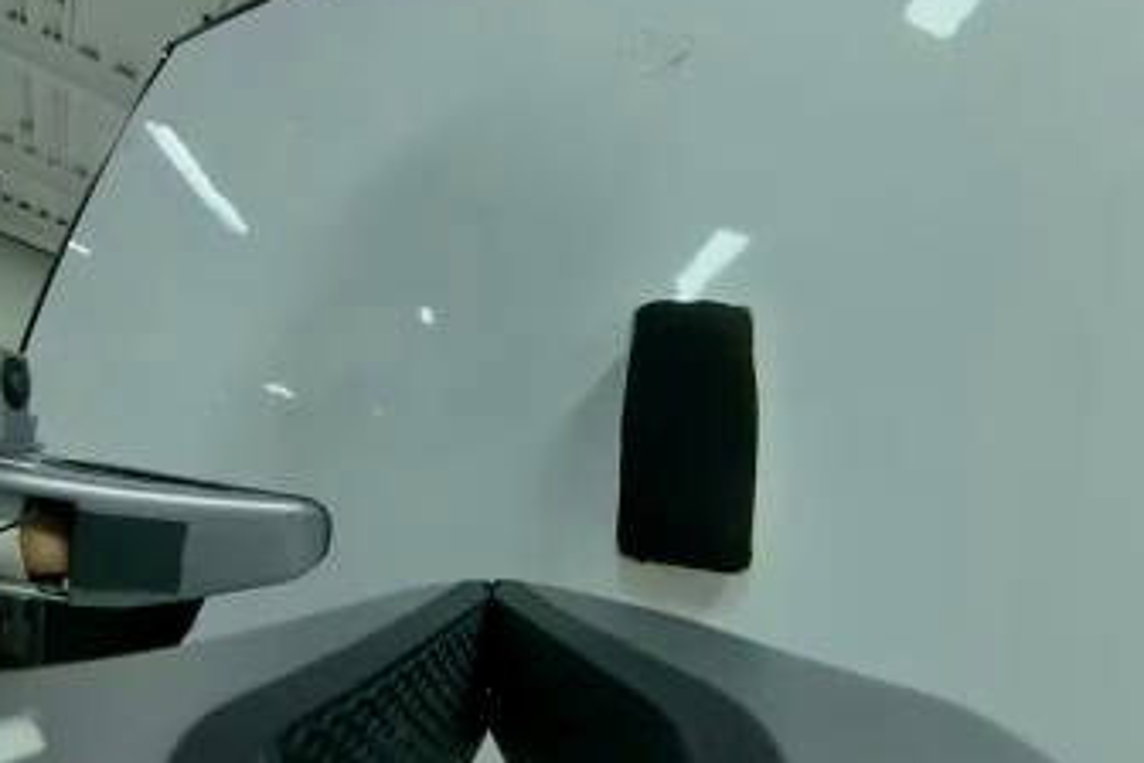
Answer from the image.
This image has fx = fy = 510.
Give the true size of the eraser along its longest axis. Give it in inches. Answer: 4.4 in
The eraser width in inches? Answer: 2.2 in
